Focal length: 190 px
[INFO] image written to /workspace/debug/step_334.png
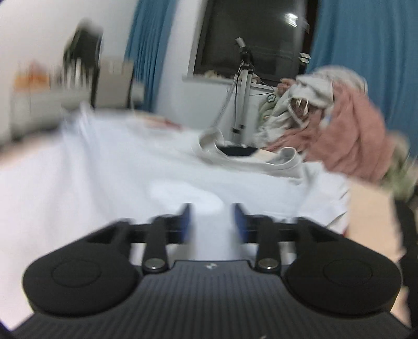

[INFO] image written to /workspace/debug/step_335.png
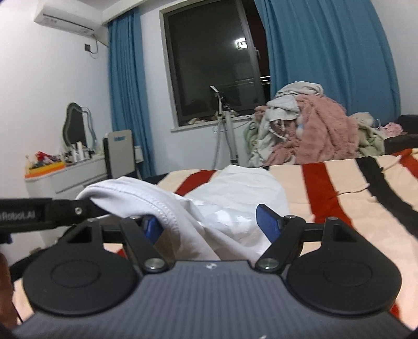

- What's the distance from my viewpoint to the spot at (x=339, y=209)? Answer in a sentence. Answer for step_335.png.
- From the lens, the spot at (x=339, y=209) is about 359 millimeters away.
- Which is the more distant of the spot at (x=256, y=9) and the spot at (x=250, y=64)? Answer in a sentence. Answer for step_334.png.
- Of the spot at (x=256, y=9) and the spot at (x=250, y=64), the one farther from the camera is the spot at (x=256, y=9).
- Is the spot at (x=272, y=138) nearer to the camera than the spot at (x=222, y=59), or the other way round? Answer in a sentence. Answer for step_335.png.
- Of the spot at (x=222, y=59) and the spot at (x=272, y=138), the one in front from the camera's view is the spot at (x=272, y=138).
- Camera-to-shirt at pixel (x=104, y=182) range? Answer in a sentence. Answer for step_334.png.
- The shirt at pixel (x=104, y=182) appears at a camera distance of 234 millimeters.
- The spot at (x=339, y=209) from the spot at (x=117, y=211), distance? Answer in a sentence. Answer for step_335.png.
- The distance from the spot at (x=339, y=209) to the spot at (x=117, y=211) is 429 millimeters.
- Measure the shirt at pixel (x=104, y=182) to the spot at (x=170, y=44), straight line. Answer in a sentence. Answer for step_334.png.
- distance from the shirt at pixel (x=104, y=182) to the spot at (x=170, y=44) is roughly 1750 millimeters
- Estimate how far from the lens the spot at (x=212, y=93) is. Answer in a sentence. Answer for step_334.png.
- In camera coordinates, the spot at (x=212, y=93) has a depth of 1548 millimeters.
